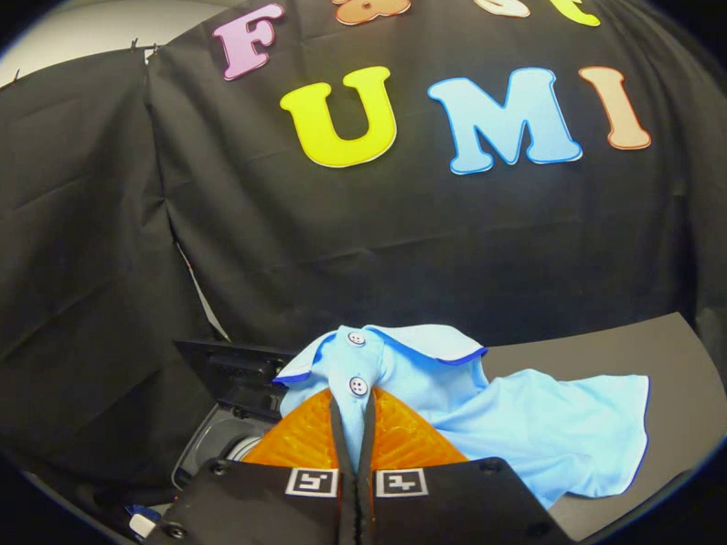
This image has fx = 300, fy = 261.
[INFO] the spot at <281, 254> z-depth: 902 millimetres
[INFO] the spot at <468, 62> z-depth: 545 millimetres
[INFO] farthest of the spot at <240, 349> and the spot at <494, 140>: the spot at <494, 140>
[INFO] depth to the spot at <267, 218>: 863 millimetres
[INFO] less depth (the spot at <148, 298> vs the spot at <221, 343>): the spot at <221, 343>
